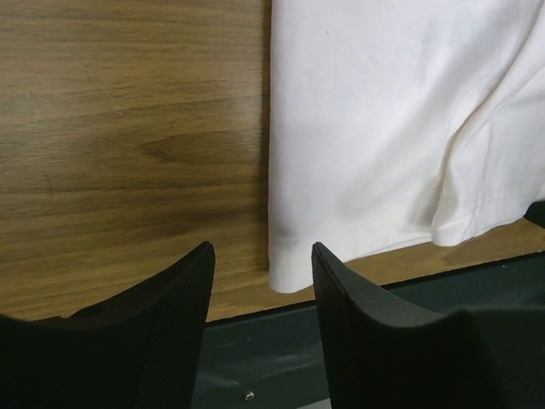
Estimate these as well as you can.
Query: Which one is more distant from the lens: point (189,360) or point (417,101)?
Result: point (417,101)
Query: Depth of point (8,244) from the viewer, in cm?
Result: 13
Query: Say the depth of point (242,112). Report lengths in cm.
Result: 14
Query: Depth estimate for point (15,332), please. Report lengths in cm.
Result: 4
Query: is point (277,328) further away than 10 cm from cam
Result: Yes
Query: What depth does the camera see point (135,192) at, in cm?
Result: 14
